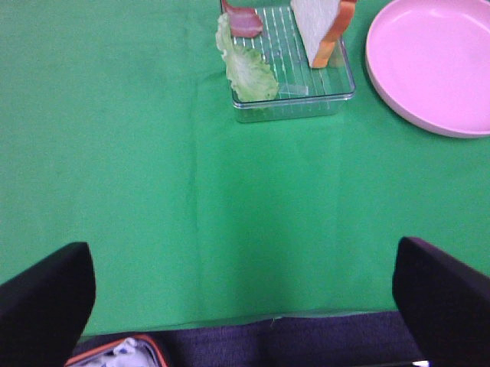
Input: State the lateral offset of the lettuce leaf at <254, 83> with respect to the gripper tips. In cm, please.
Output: right: 2 cm
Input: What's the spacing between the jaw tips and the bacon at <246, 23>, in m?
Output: roughly 0.43 m
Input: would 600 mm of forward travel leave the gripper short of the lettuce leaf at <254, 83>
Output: no
